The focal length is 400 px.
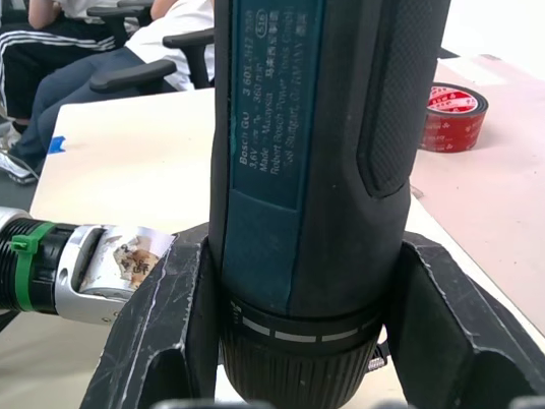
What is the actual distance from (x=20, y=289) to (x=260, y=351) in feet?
0.64

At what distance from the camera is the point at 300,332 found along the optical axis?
0.239 feet

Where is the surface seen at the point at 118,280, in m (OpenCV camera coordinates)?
(-0.083, 0.041, 0.216)

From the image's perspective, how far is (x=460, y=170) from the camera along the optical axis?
45.7 centimetres

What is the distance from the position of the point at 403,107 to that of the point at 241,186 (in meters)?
0.03

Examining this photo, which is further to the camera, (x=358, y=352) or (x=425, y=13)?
(x=358, y=352)

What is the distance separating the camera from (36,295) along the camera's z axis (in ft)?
0.71

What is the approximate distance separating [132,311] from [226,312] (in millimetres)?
21

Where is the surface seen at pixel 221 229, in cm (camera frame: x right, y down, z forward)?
(-0.9, 0.4, 7.1)

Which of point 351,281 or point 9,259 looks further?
point 9,259

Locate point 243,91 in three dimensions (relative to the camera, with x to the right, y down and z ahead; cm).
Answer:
(-0.4, -1.7, 5.9)

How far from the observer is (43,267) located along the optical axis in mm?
217

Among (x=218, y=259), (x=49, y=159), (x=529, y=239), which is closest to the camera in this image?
(x=218, y=259)

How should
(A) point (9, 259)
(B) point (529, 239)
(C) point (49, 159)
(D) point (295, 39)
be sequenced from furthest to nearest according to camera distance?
(C) point (49, 159), (B) point (529, 239), (A) point (9, 259), (D) point (295, 39)

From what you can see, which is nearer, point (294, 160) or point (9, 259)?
point (294, 160)

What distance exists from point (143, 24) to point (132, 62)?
0.35 meters

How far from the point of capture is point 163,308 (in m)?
0.06

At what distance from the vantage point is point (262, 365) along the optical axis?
8.0 centimetres

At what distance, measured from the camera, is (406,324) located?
7.6 cm

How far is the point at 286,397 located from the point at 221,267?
32mm

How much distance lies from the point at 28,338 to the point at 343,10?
31.6 centimetres

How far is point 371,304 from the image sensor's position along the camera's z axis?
2.96 inches

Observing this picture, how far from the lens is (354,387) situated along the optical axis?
0.291 ft
